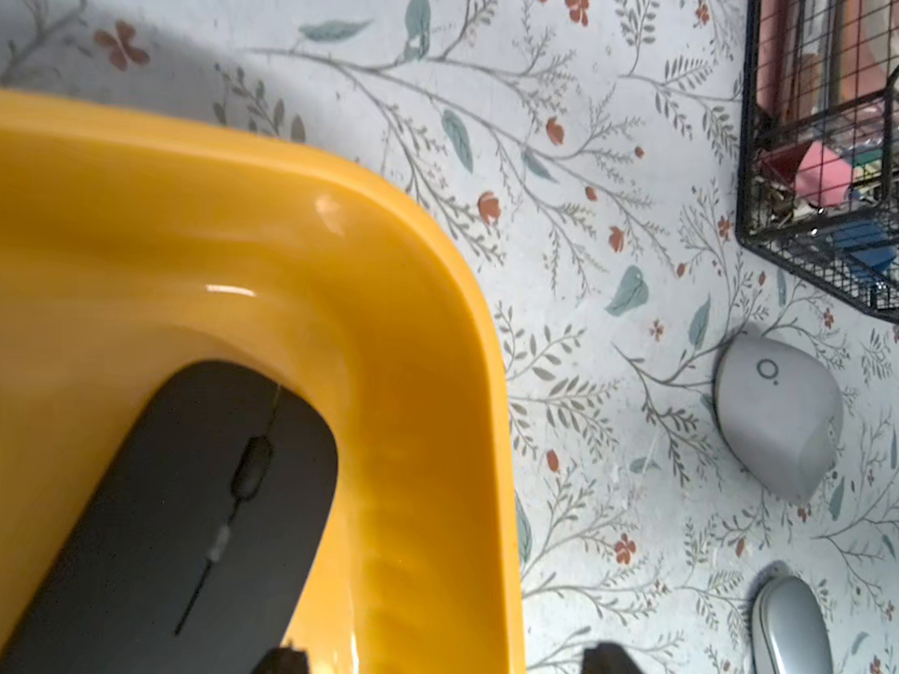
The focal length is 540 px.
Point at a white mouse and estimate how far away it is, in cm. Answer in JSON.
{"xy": [778, 391], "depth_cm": 28.3}
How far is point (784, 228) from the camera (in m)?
0.29
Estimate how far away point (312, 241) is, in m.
0.14
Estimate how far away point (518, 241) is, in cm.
22.2
